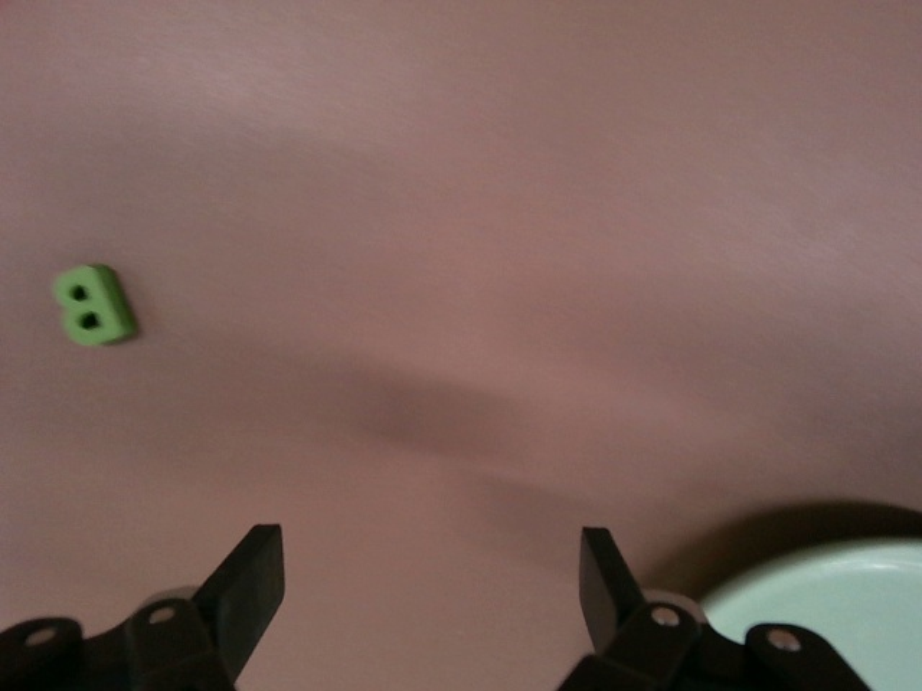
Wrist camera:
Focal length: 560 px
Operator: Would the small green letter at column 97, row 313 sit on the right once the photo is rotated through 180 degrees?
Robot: Yes
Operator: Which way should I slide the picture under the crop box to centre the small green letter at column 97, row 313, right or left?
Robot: Right
